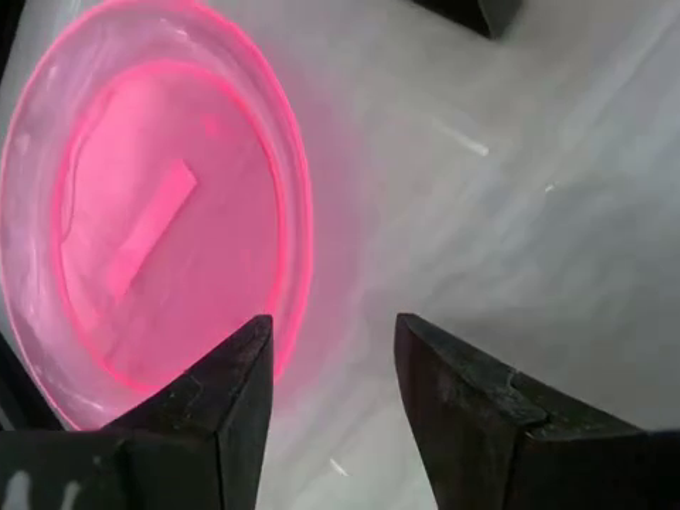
Prompt: How far off is the pink plate located at (148,213) from the spot at pixel (459,468) (inches)?
Response: 5.4

Prompt: Checking: how far is the spot at pixel (291,186) from the spot at pixel (77,227) (inches)?
Response: 4.5

Prompt: the camera and the spot at pixel (459,468) less than 6 in apart? True or false?
Response: True.

Prompt: what is distance of the spot at pixel (255,387) to the camera
[inches]
Response: 3.0

Prompt: Along the viewing direction, how far away is the pink plate located at (148,213) (inches)?
Response: 6.6

